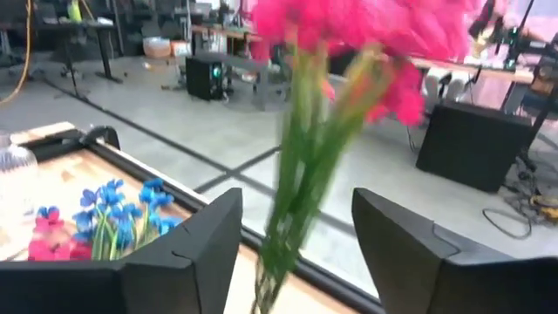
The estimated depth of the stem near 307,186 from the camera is thirteen centimetres.
